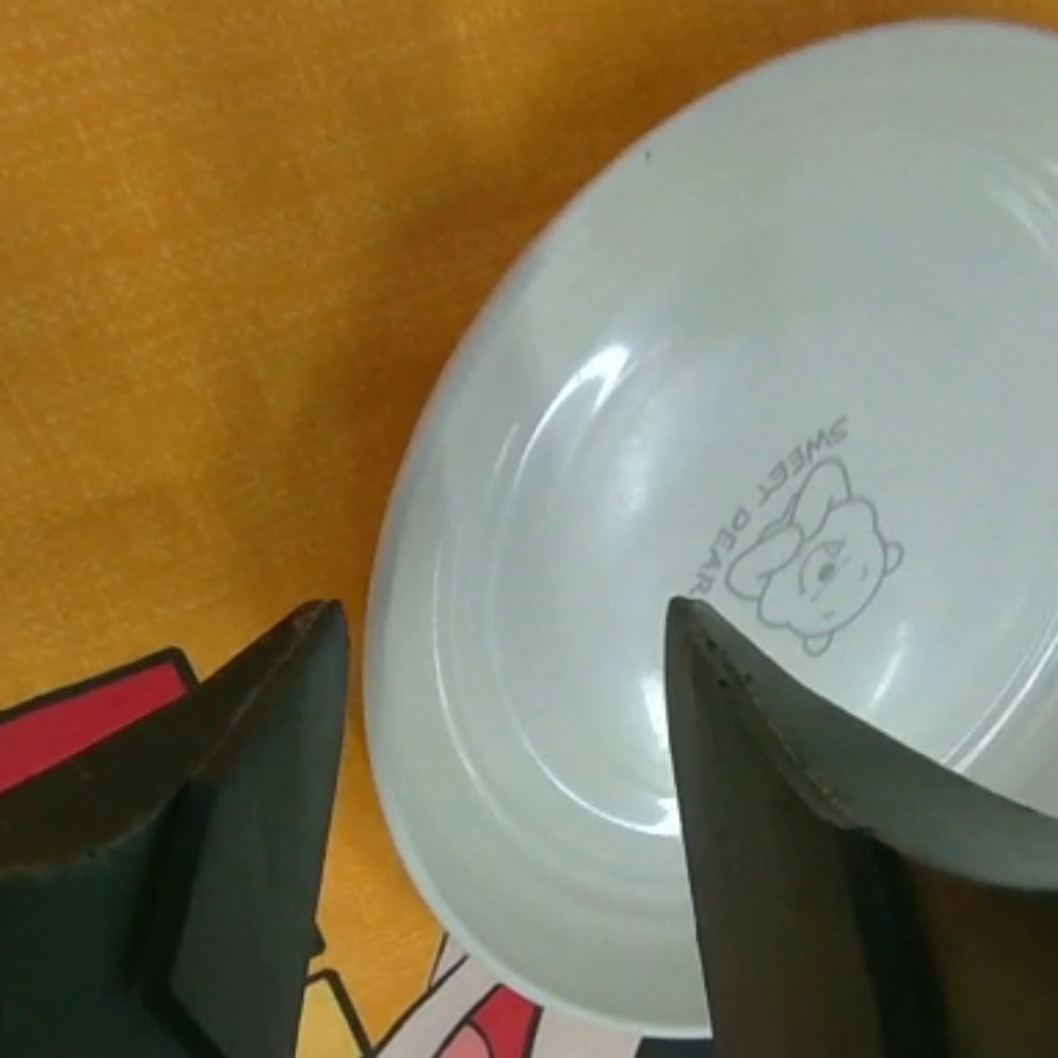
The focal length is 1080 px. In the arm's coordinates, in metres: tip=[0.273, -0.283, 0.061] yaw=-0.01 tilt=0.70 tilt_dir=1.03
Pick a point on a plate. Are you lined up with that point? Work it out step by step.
Plate: at (896, 379)
Where the gripper would land if lowered vertically: (443, 573)
Offset right in the picture ≈ 0.099 m
Offset up in the picture ≈ 0.021 m
Picture right, in the arm's axes = (cos(yaw), sin(yaw)) = (cos(-0.01), sin(-0.01)) = (1.000, -0.010)
Picture up, in the arm's axes = (-sin(yaw), cos(yaw)) = (0.010, 1.000)
Move = offset right × picture right + offset up × picture up = 0.099 × (1.000, -0.010) + 0.021 × (0.010, 1.000) = (0.099, 0.020) m
Target = tip + move = (0.273, -0.283) + (0.099, 0.020) = (0.372, -0.263) m
Distance to move = √(0.099² + 0.020²) = 0.101 m
Lined up (within 0.02 m)? 0.101 ≥ 0.02, so no
